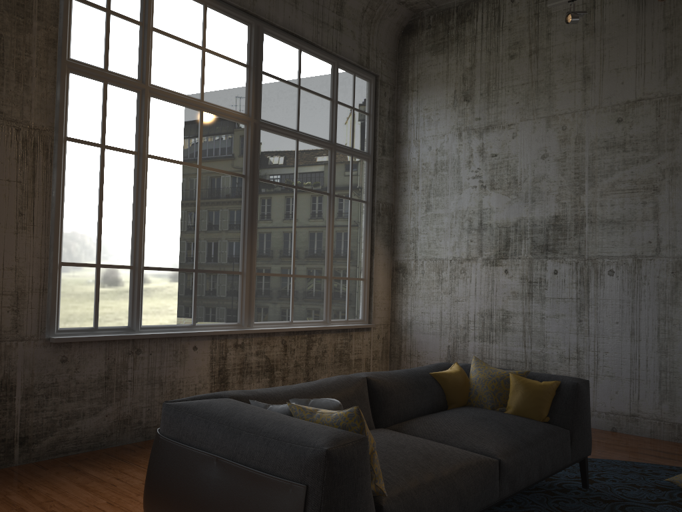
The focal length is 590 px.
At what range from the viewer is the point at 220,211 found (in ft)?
20.0

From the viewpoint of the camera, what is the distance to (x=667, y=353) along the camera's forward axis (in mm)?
5992

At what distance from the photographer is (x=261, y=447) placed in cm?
252

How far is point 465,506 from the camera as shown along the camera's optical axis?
119 inches

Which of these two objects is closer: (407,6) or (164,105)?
(164,105)

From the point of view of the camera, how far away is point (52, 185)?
15.7 feet

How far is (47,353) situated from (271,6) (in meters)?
4.31

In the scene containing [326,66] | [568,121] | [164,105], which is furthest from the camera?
[326,66]

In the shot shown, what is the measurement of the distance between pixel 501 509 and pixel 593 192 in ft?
13.0

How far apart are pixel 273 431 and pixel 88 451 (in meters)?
3.13

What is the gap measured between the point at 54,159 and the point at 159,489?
3.08 m

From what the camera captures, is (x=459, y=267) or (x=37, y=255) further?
(x=459, y=267)

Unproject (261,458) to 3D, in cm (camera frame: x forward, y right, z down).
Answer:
(249, -34, 77)

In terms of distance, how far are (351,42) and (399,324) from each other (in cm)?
376

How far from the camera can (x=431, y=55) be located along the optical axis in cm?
796

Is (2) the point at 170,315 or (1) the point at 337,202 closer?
(2) the point at 170,315

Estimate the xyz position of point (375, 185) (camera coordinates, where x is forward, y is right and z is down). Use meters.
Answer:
(8.00, 0.46, -1.21)

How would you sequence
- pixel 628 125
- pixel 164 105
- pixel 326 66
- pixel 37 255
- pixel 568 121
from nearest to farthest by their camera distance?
pixel 37 255 < pixel 164 105 < pixel 628 125 < pixel 568 121 < pixel 326 66

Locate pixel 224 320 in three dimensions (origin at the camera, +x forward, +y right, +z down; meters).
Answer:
(6.13, -1.21, 0.47)

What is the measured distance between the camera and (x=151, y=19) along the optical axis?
545cm

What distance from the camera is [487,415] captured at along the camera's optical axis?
4.03 metres

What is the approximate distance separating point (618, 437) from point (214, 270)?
446 cm

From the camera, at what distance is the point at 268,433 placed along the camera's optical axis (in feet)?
8.39
